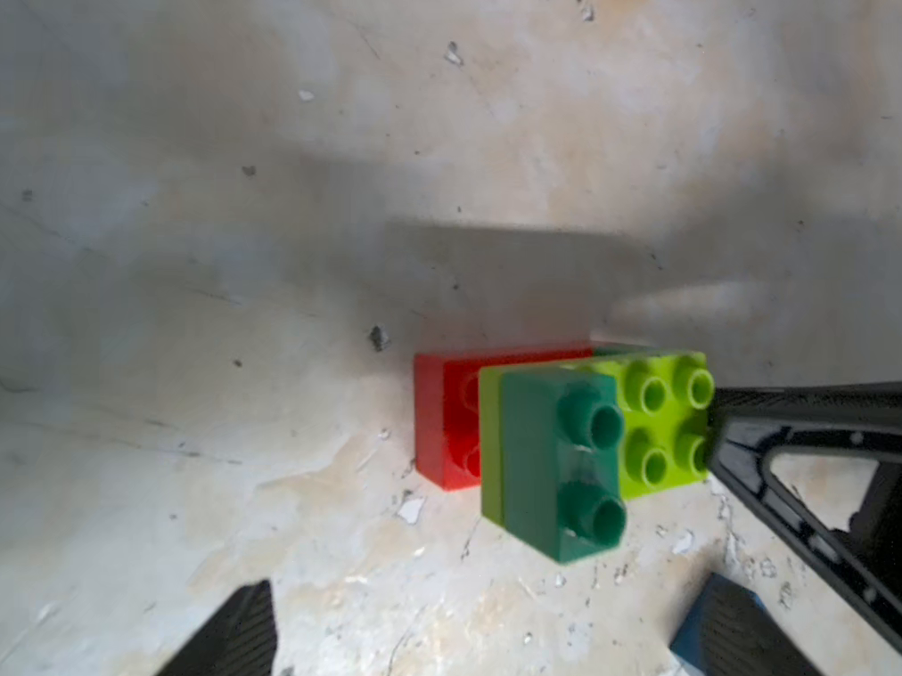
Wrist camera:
| end-effector offset to the lime-green brick seen at (661, 381) (mm; count right and up and forward as positive) | [38, 2, 54] |
